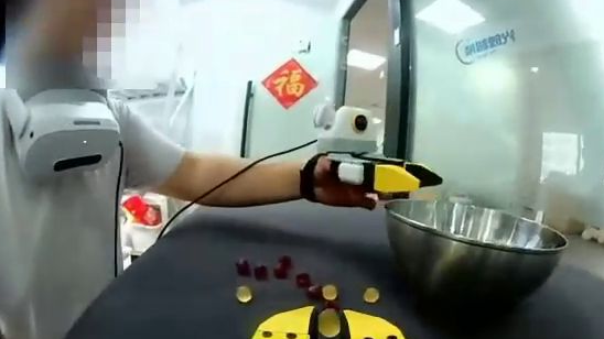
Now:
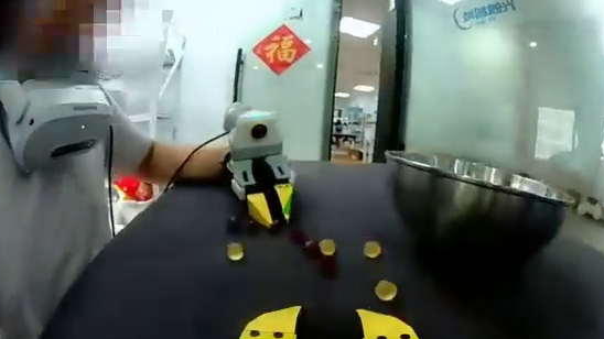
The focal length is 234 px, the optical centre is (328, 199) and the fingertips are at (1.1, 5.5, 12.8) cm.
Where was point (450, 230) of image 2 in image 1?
[443, 282]
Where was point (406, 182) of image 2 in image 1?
[402, 237]
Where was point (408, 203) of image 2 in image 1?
[405, 255]
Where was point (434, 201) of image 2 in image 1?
[428, 256]
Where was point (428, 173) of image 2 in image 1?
[423, 231]
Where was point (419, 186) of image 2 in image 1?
[415, 242]
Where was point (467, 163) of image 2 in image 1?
[466, 206]
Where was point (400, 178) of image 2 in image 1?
[397, 233]
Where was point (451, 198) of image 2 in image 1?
[444, 255]
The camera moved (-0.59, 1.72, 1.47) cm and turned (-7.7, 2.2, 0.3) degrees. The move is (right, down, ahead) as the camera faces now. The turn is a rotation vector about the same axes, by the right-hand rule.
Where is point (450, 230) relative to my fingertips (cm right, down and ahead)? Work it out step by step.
Match in image 1: (443, 282)
Lens distortion: too large to triangulate
Estimated depth: about 14.8 cm
Right of the camera: about 8.6 cm
Down from the camera: about 2.2 cm
From the fingertips = (right, down, depth) - fingertips = (8.6, 2.2, 14.8) - (1.1, 5.5, 12.8) = (7.5, -3.3, 2.0) cm
Between the fingers? no
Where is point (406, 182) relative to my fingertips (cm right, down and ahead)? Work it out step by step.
Match in image 1: (402, 237)
Lens distortion: too large to triangulate
Estimated depth: about 17.1 cm
Right of the camera: about 6.0 cm
Down from the camera: about -1.3 cm
From the fingertips = (right, down, depth) - fingertips = (6.0, -1.3, 17.1) - (1.1, 5.5, 12.8) = (4.9, -6.8, 4.3) cm
Between the fingers? no
